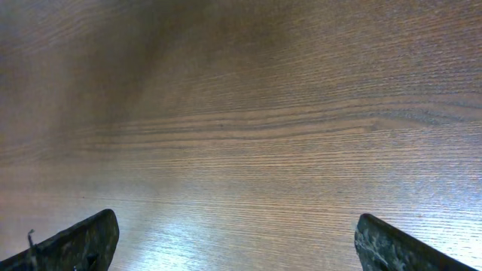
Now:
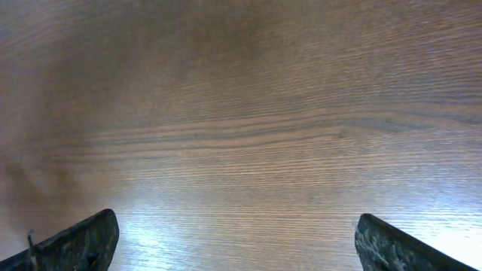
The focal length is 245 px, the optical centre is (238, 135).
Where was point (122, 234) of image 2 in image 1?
[147, 222]
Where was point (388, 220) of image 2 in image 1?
[423, 218]
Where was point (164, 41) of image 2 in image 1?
[192, 31]
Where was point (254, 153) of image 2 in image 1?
[280, 144]
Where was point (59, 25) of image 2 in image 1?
[90, 18]
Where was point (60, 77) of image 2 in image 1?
[91, 68]
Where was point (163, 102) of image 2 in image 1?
[190, 93]
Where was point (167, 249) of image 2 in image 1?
[190, 238]
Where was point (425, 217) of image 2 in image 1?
[466, 216]
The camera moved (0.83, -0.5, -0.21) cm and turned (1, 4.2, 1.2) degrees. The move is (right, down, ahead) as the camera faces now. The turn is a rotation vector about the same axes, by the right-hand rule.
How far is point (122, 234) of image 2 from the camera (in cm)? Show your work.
Same point in image 1: (147, 222)
Lens distortion: small
Corrected for the turn = (147, 222) rotated by (-1, -4.2, -1.2) degrees = (127, 232)
Shift in x = 127 − 122 = 5 px, too small to triangulate
Depth by eye ≈ 31.1 cm
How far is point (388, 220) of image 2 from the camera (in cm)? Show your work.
Same point in image 1: (423, 218)
Lens distortion: small
Corrected for the turn = (423, 218) rotated by (-1, -4.2, -1.2) degrees = (399, 215)
Shift in x = 399 − 388 = 11 px
Pixels from centre = 399 − 238 = 161 px
Depth = (focal length × move right − pixels from centre × move ahead) ÷ shift = (245 × 0.83 − 161 × (-0.21)) ÷ 11 = (203.35 − (-33.81)) ÷ 11 = 237.16 ÷ 11 = 21.6 cm
